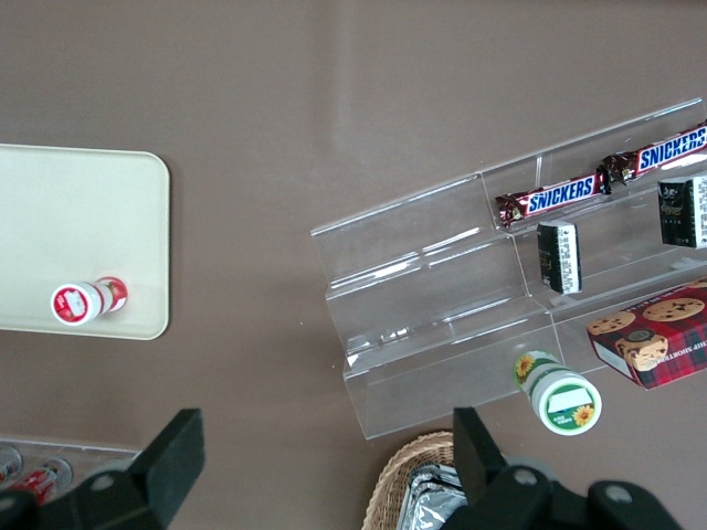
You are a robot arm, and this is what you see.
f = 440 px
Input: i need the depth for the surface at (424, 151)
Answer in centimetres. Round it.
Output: I'd say 57 centimetres.
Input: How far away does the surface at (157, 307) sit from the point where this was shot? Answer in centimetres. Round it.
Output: 61 centimetres, roughly.
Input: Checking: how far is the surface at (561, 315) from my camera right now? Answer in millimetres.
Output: The surface at (561, 315) sits about 476 millimetres away.
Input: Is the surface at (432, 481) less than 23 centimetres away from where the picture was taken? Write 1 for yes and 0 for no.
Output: 0
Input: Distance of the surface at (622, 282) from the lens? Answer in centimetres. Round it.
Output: It's roughly 56 centimetres from the lens.
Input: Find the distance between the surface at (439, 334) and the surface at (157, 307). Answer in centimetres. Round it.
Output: They're about 39 centimetres apart.
